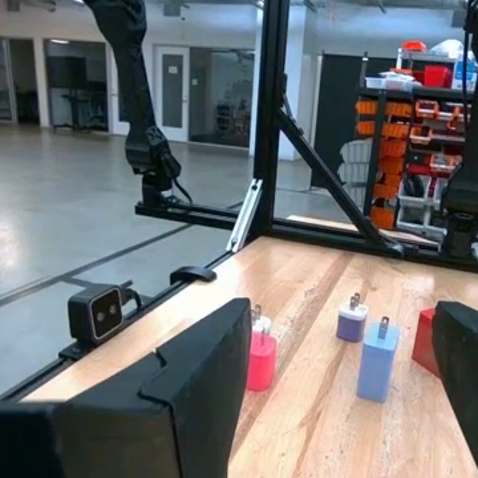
Suppose the robot wants the pale blue block at 380,347 dead centre in its view. Should it rotate the camera left or right? Answer: right
Which side of the pale blue block at 380,347 do I put my fingers on to slide it closer to the gripper, right or left, in the camera view? Answer: right
